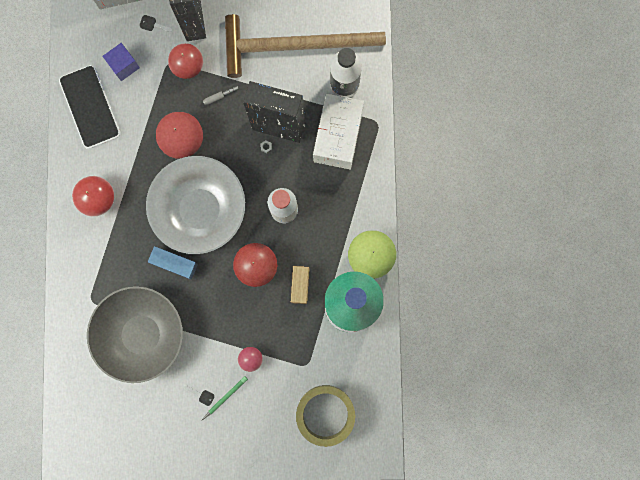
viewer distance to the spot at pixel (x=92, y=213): 1.5 meters
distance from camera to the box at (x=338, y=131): 1.5 meters
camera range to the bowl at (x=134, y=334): 1.5 meters
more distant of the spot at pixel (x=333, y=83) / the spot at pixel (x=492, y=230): the spot at pixel (x=492, y=230)
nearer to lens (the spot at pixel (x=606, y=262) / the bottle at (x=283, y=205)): the bottle at (x=283, y=205)
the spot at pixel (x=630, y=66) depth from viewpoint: 2.5 meters
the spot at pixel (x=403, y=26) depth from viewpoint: 2.6 meters
